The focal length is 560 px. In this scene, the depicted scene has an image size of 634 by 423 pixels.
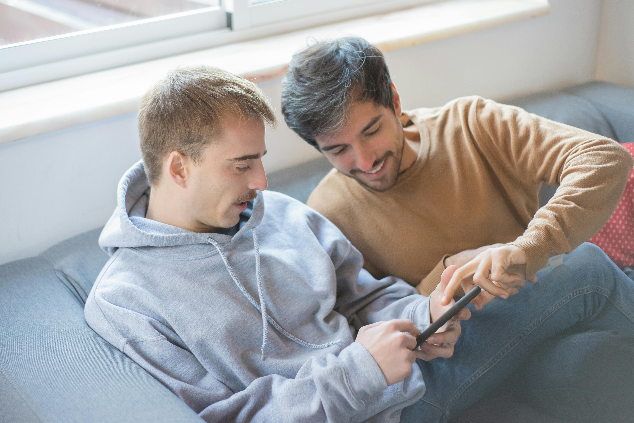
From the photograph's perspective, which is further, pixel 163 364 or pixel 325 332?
pixel 325 332

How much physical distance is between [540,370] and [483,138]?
0.55 meters

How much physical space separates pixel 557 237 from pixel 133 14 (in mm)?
1355

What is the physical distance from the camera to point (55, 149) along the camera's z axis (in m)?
1.36

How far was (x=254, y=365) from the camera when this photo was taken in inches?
44.3

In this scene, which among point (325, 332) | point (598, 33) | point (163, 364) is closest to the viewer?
point (163, 364)

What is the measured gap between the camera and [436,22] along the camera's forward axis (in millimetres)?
1966

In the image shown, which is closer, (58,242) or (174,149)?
(174,149)

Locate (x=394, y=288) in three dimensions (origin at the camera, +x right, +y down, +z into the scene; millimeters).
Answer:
(185, 185, 1330)

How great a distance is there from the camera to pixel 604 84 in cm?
212

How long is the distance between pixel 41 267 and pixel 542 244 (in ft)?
3.60

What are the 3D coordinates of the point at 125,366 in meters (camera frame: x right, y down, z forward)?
(-0.34, 0.28, 1.00)

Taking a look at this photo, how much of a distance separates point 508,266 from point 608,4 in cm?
170

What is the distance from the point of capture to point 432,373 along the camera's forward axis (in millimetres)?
1160

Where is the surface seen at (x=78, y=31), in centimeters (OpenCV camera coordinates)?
(-69, -52, 161)

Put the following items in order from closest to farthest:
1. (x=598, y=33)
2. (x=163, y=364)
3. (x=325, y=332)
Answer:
(x=163, y=364)
(x=325, y=332)
(x=598, y=33)

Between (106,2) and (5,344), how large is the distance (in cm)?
105

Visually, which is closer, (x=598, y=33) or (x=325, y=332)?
(x=325, y=332)

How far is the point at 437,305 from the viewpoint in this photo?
3.84 feet

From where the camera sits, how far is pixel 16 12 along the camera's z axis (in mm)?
1516

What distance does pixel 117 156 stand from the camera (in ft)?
4.81

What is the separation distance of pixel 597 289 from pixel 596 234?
16.4 inches

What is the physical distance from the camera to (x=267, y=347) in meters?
1.14
